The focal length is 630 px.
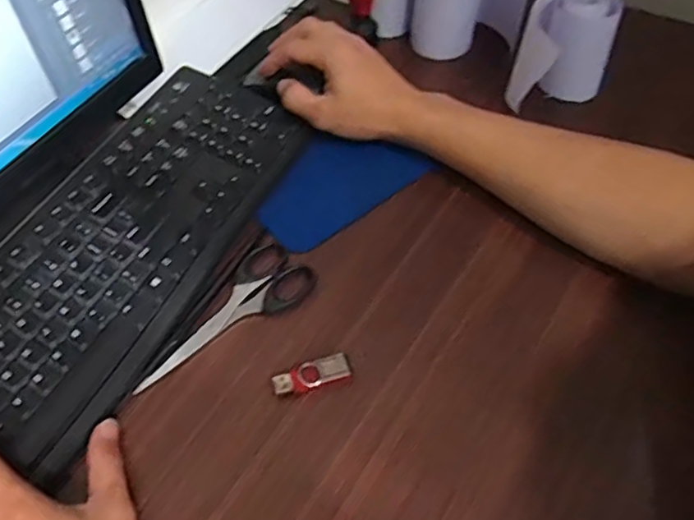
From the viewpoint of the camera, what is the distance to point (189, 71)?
23.19 inches

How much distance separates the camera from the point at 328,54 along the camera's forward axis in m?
0.531

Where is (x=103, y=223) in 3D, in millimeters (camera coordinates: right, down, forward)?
(-192, -29, 476)

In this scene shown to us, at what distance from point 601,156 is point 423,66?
25.6 centimetres

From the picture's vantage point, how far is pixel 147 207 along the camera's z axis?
0.489 meters

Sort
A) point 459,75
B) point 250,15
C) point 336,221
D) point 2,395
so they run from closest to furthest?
point 2,395
point 336,221
point 459,75
point 250,15

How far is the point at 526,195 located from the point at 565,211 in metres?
0.032

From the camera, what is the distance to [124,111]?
58.6 cm

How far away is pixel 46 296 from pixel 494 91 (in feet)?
1.485

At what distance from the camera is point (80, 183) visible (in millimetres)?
490

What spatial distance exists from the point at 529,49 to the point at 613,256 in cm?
19.3

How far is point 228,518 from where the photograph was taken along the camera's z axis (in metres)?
0.383

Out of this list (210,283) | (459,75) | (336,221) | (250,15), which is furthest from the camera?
(250,15)

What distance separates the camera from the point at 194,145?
20.83 inches

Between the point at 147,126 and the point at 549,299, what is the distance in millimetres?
360

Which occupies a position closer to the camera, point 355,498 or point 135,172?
point 355,498

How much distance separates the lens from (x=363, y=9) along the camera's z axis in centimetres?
62.0

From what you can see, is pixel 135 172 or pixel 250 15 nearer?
pixel 135 172

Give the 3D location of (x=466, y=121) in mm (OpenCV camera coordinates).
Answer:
(96, -114, 522)

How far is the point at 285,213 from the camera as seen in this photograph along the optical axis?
51.3 centimetres

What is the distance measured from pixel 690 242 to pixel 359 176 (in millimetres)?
239

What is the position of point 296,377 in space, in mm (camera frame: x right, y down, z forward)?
(-35, 79, 427)

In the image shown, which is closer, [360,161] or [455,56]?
[360,161]
